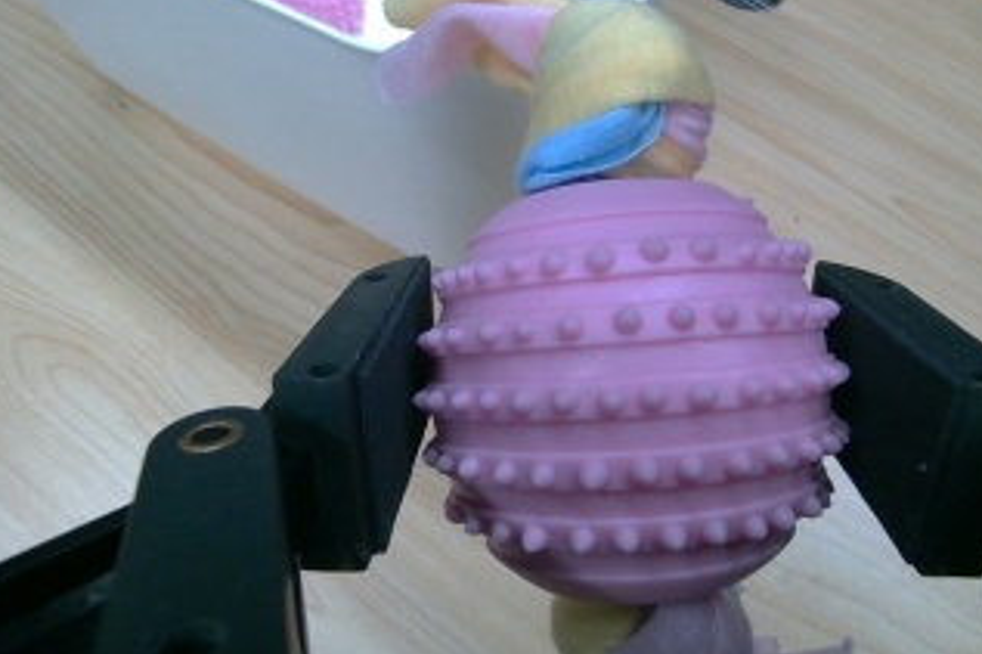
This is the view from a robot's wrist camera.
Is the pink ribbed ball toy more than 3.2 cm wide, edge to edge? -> Yes
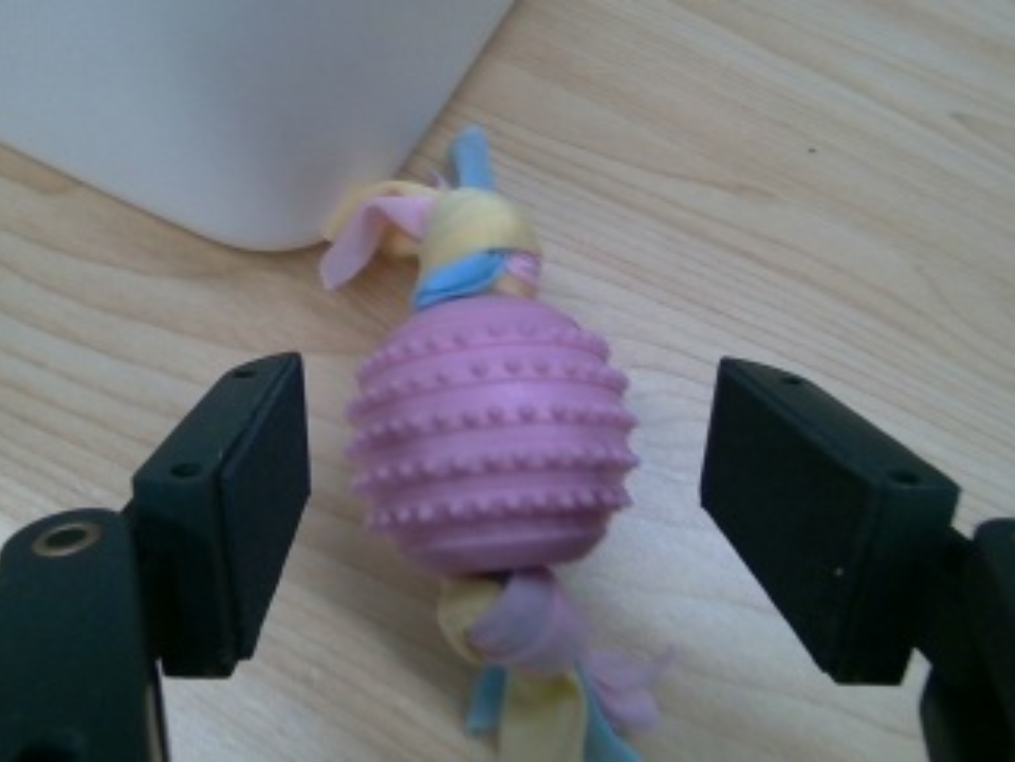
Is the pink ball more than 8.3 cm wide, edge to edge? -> No
